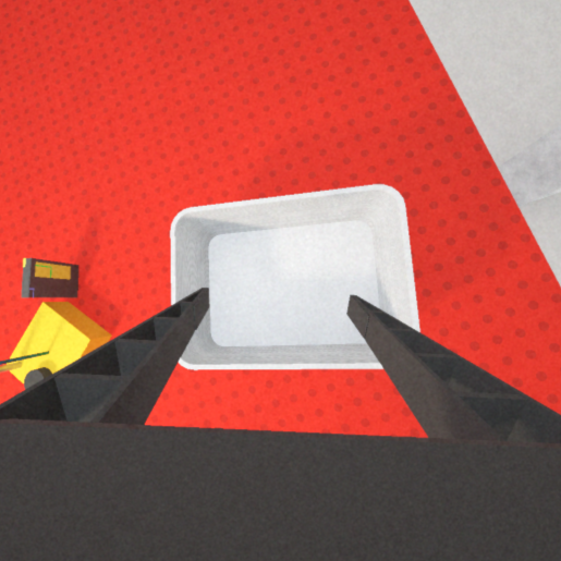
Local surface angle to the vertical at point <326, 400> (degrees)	90 degrees
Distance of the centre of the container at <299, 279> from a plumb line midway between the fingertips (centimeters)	1.9 cm
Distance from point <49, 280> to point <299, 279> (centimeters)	33.2 cm
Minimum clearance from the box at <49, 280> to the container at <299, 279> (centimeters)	20.6 cm
